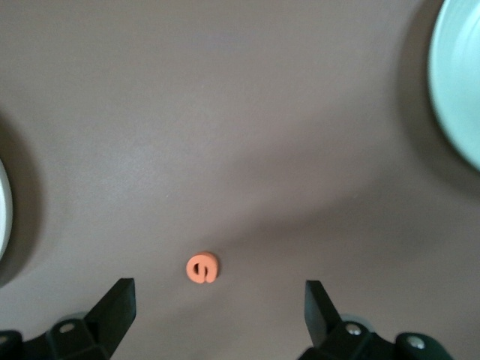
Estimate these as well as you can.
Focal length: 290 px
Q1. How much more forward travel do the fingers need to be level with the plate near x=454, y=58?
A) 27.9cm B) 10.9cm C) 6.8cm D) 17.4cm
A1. C) 6.8cm

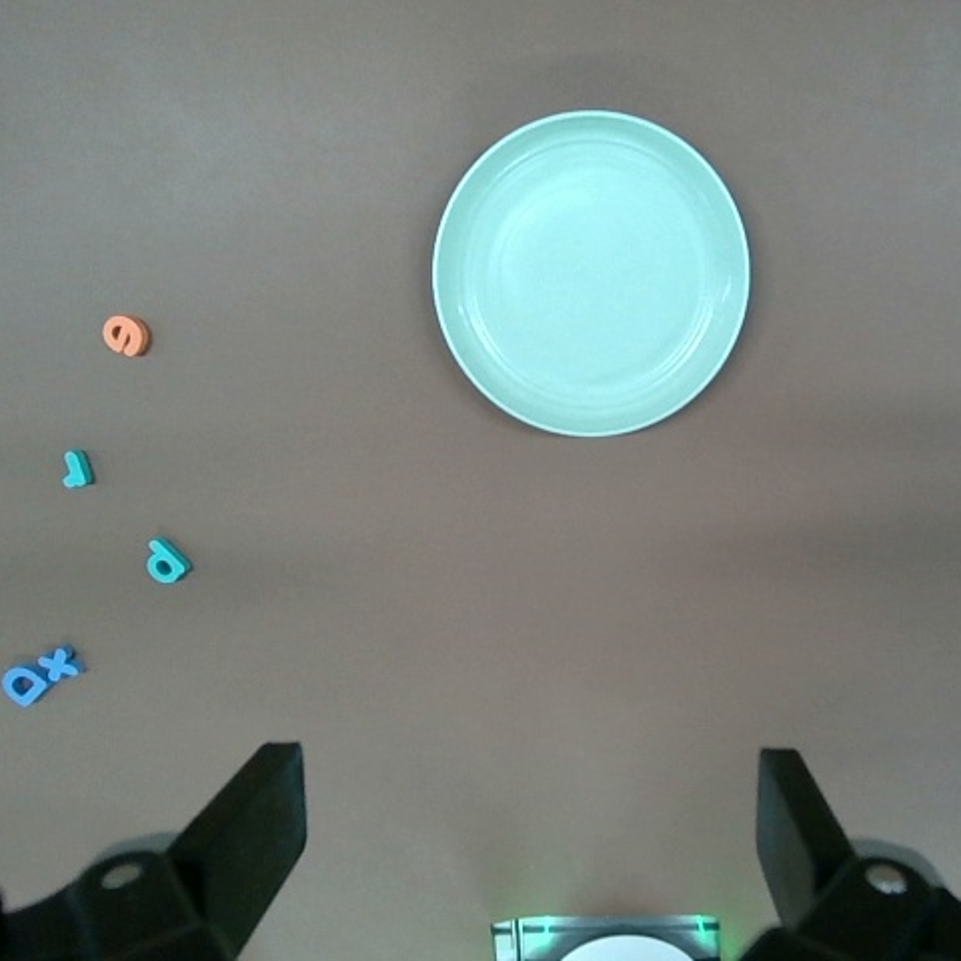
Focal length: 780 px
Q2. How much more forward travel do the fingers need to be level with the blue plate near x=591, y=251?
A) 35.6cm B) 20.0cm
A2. A) 35.6cm

